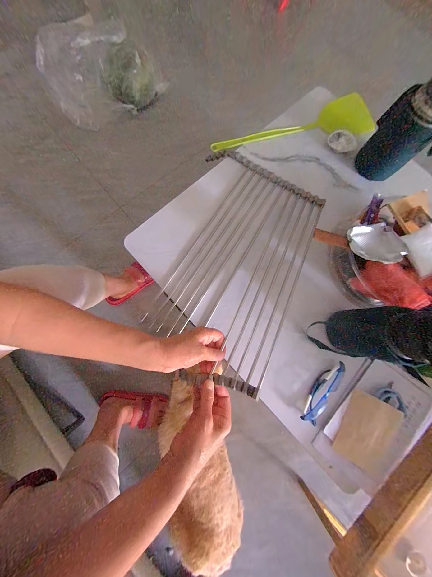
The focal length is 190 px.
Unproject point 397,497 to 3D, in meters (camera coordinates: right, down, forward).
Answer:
(0.326, 0.376, 0.344)

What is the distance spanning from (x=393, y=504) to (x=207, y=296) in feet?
1.654

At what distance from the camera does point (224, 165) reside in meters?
0.485

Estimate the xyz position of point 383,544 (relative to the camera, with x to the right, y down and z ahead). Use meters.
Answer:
(0.275, 0.419, 0.314)

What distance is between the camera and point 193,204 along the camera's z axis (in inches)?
18.16

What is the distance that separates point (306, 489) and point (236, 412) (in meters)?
0.361

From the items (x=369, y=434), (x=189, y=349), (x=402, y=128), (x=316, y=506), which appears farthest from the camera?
(x=316, y=506)

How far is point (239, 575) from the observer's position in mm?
675

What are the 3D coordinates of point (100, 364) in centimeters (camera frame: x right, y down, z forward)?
(-45.7, 30.2, 75.8)

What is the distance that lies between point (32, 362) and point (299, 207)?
989 mm

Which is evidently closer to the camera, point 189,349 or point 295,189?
point 189,349

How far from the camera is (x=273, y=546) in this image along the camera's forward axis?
2.208 feet

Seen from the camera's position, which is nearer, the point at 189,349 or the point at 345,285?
the point at 189,349

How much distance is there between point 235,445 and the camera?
704mm

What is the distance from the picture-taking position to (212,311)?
417 millimetres

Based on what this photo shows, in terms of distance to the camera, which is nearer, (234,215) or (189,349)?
(189,349)

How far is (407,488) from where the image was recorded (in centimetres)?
34.3

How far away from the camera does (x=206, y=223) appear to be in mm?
451

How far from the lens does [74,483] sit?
0.332 meters

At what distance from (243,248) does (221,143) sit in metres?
0.299

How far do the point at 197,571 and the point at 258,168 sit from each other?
109.8 centimetres

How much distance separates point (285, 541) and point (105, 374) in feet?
2.866

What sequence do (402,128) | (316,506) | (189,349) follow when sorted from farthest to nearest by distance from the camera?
(316,506) → (402,128) → (189,349)
